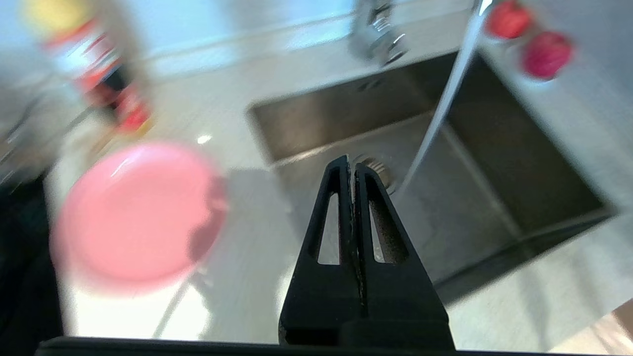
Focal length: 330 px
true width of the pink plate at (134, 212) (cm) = 19.5
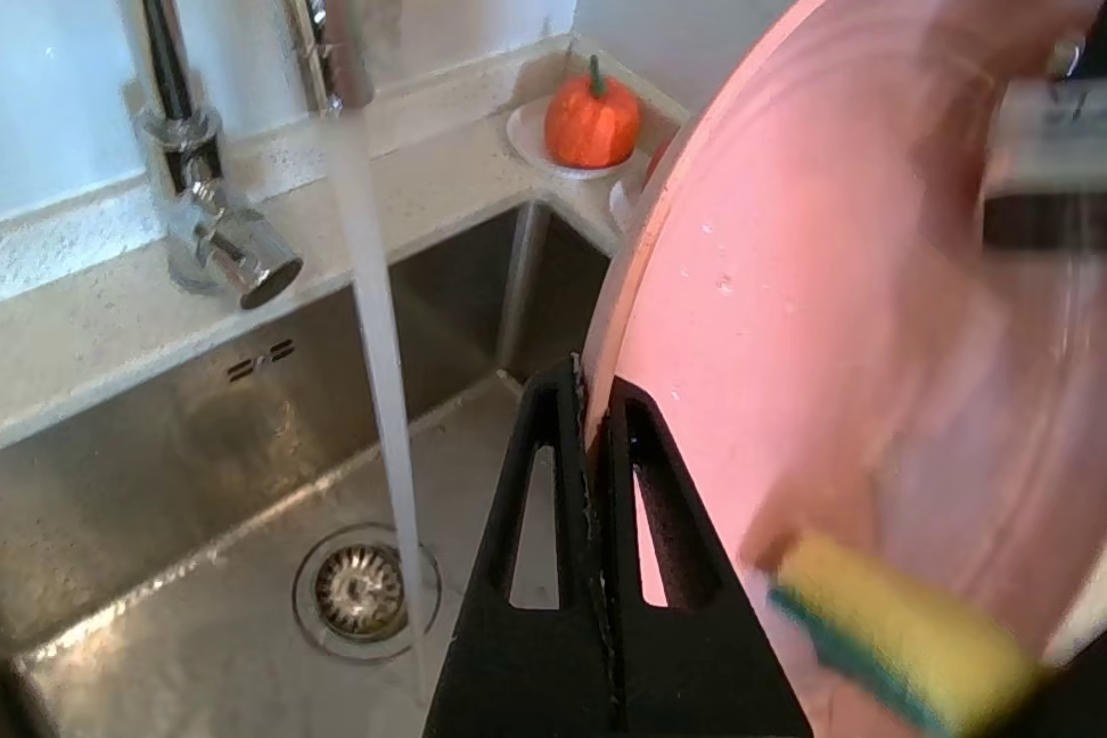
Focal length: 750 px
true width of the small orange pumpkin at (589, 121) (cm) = 8.3
